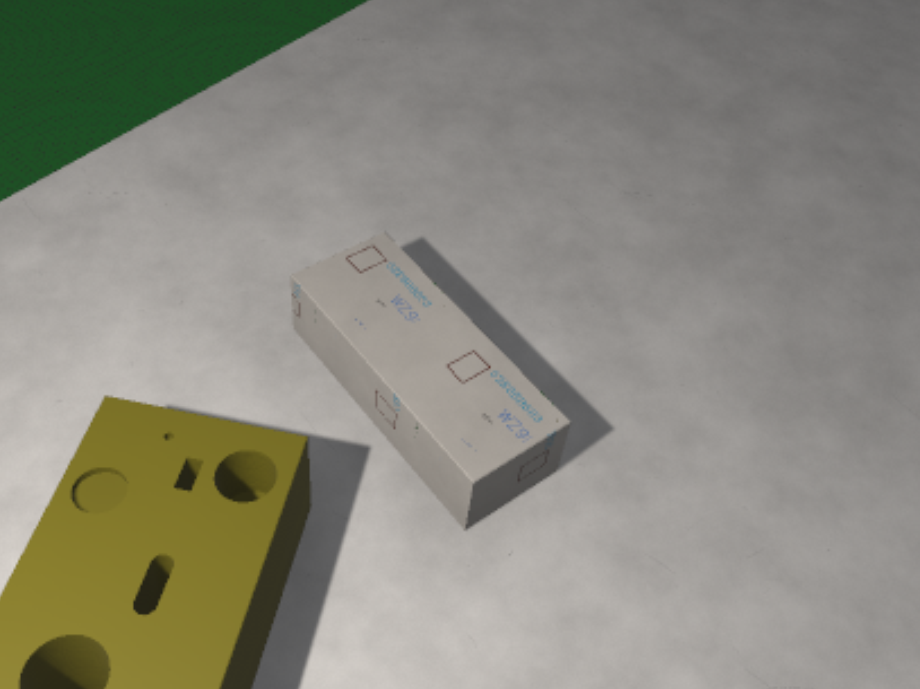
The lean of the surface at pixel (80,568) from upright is 90°.
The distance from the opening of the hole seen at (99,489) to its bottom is 5 mm.
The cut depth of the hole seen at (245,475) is 44 mm.
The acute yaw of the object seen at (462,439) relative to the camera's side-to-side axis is 52°.
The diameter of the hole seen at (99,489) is 30 mm.
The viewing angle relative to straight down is 40°.
